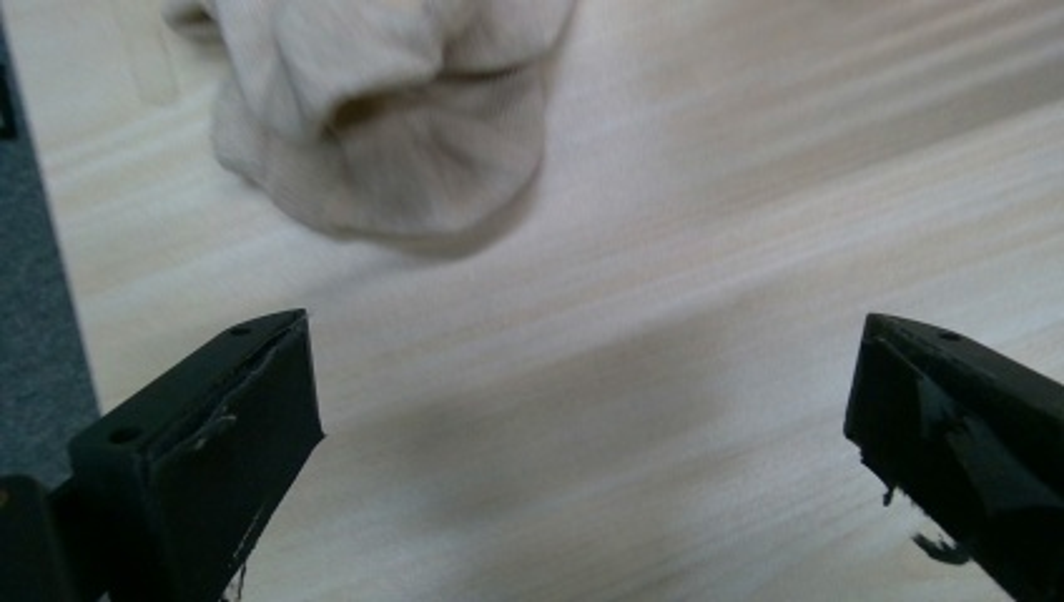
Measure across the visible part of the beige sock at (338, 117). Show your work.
Actual span ≈ 8.1 cm
Edges: (214, 117), (543, 117)
Apparent span = 543 − 214 = 329 px
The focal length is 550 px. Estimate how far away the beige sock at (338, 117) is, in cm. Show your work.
Depth = focal length × actual span / apparent span = 550 × 8.1 / 329 = 13.5 cm
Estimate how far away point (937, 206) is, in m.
0.130
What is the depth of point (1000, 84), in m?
0.134
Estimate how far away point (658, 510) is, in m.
0.122
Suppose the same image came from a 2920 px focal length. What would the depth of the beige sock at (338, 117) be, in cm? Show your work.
Depth = focal length × actual span / apparent span = 2920 × 8.1 / 329 = 71.9 cm
